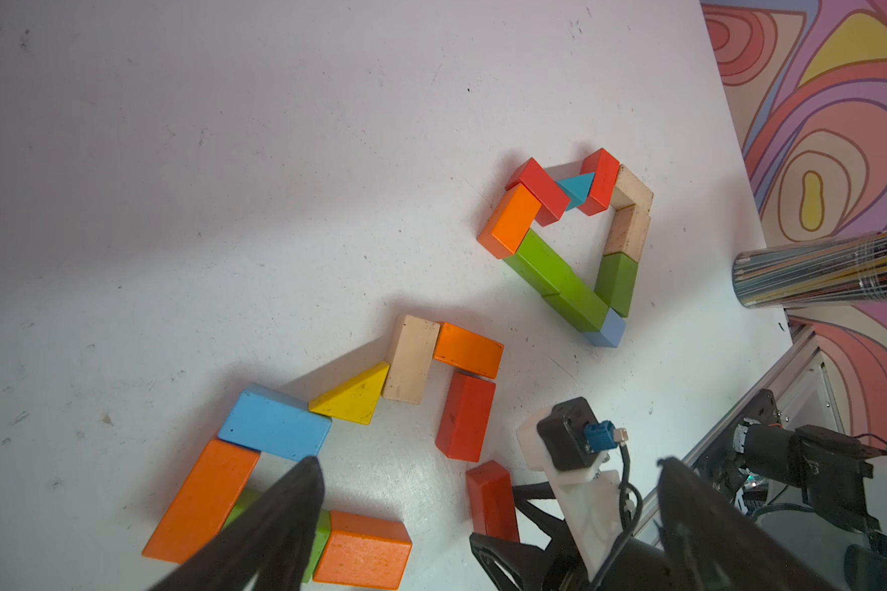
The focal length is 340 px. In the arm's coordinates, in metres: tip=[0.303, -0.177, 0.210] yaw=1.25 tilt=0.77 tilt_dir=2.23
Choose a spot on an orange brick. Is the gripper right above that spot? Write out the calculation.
Orange brick: at (367, 548)
Spot straight below the gripper: (374, 392)
Offset right in the image ≈ -0.001 m
Offset up in the image ≈ -0.098 m
Image right, in the arm's axes = (cos(yaw), sin(yaw)) = (cos(1.25), sin(1.25)) = (0.315, 0.949)
Image up, in the arm's axes = (-sin(yaw), cos(yaw)) = (-0.949, 0.315)
Move = offset right × image right + offset up × image up = -0.001 × (0.315, 0.949) + (-0.098) × (-0.949, 0.315) = (0.093, -0.032) m
Target = tip + move = (0.303, -0.177) + (0.093, -0.032) = (0.396, -0.209) m
Length of the move = √(0.093² + (-0.032)²) = 0.098 m
Lined up (within 0.02 m)? 0.098 ≥ 0.02, so no
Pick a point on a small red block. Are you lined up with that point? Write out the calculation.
Small red block: at (531, 175)
Spot straight below the gripper: (374, 392)
Offset right in the image ≈ 0.139 m
Offset up in the image ≈ 0.181 m
Image right, in the arm's axes = (cos(yaw), sin(yaw)) = (cos(1.25), sin(1.25)) = (0.315, 0.949)
Image up, in the arm's axes = (-sin(yaw), cos(yaw)) = (-0.949, 0.315)
Move = offset right × image right + offset up × image up = 0.139 × (0.315, 0.949) + 0.181 × (-0.949, 0.315) = (-0.128, 0.189) m
Target = tip + move = (0.303, -0.177) + (-0.128, 0.189) = (0.175, 0.012) m
Length of the move = √((-0.128)² + 0.189²) = 0.228 m
Lined up (within 0.02 m)? 0.228 ≥ 0.02, so no
